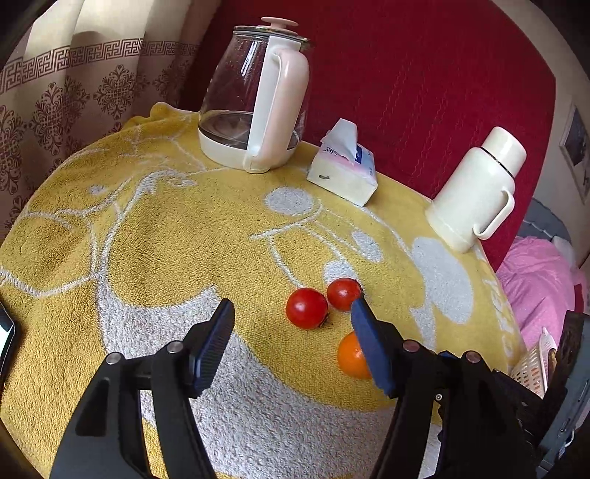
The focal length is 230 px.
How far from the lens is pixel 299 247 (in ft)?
0.69

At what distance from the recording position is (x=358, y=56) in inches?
22.72

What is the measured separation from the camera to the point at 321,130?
0.73 metres

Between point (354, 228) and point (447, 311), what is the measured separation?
0.520ft

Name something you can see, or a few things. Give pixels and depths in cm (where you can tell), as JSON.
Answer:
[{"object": "tissue pack", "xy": [345, 170], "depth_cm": 28.3}, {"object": "white thermos", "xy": [475, 188], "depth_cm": 28.3}, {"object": "phone", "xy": [5, 343]}, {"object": "glass kettle", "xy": [254, 106]}, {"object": "orange", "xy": [351, 356], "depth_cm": 13.2}]

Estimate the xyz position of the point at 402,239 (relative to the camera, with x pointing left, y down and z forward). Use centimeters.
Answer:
(-15.0, -0.5, 28.5)

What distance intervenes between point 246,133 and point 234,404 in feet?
0.87

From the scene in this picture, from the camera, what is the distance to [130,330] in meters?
0.11

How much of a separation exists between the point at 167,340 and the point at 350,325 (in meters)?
0.14

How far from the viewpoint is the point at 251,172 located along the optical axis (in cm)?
27.5

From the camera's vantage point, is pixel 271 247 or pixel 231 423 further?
pixel 271 247

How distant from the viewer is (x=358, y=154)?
0.32 metres

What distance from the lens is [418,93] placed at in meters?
0.62

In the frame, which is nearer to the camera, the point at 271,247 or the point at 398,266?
the point at 271,247

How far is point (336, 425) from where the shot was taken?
0.11 meters

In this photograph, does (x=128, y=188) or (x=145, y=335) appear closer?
(x=145, y=335)

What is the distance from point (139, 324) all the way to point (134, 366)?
0.211 feet

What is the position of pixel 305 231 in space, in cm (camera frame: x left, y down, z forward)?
(-1.2, -1.2, 22.3)
